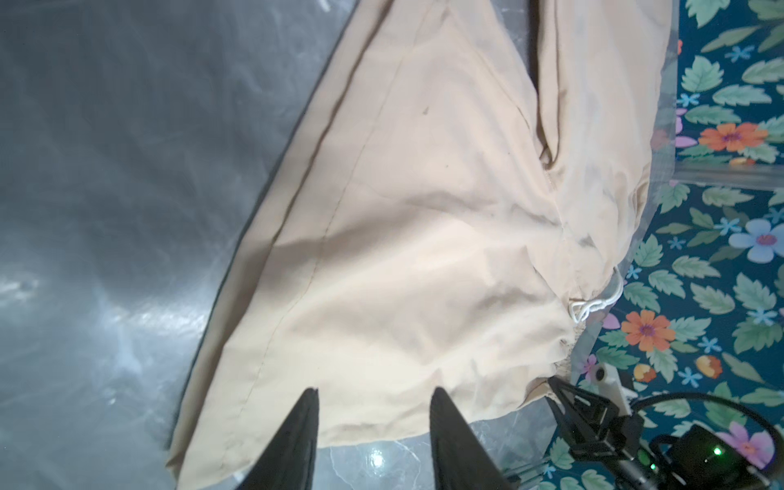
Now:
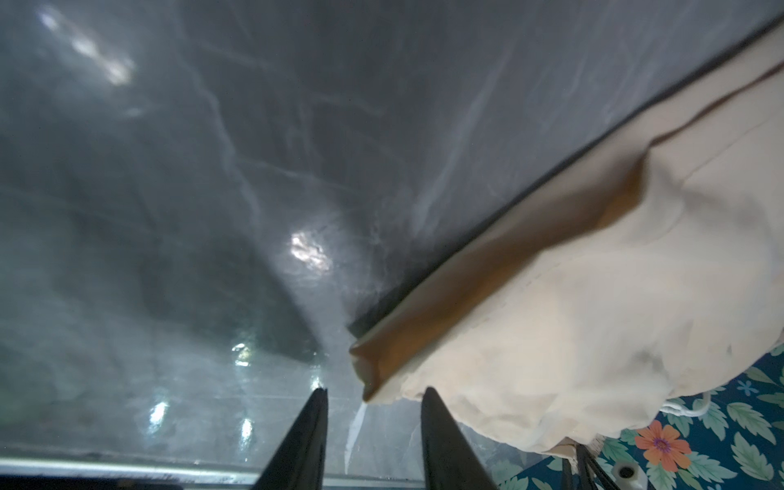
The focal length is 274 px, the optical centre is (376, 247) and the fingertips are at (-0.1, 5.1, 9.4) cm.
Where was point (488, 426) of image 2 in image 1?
[396, 429]
